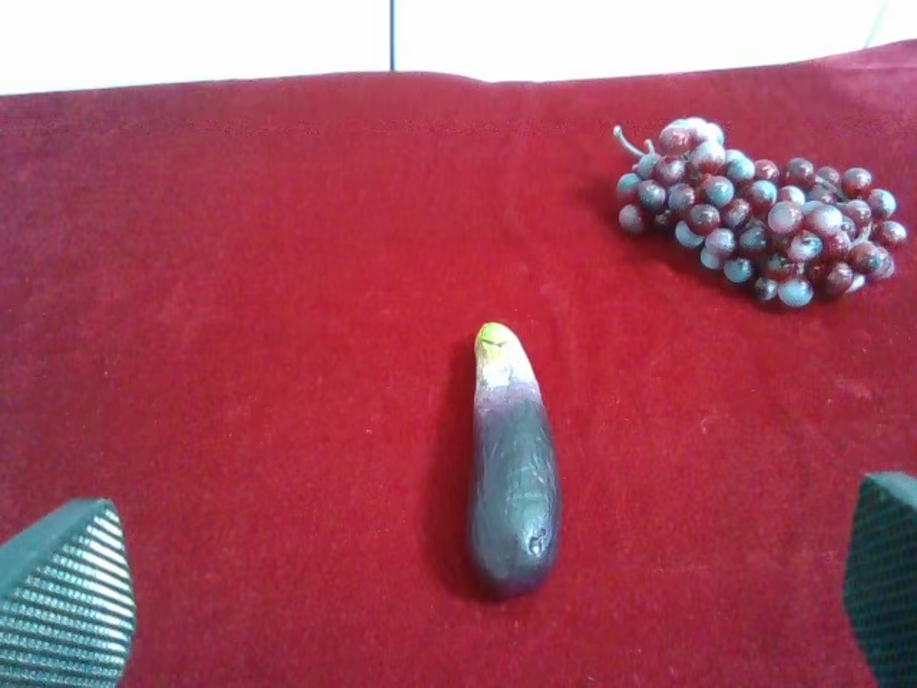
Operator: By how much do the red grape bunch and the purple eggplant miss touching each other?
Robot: 12.7 cm
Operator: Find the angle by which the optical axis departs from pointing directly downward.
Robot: 39 deg
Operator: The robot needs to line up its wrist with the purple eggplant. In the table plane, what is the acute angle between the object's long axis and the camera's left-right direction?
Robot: 88 deg
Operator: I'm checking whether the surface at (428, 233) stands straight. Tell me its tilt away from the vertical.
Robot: 90 deg
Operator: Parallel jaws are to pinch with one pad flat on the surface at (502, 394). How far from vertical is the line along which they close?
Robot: 16 deg
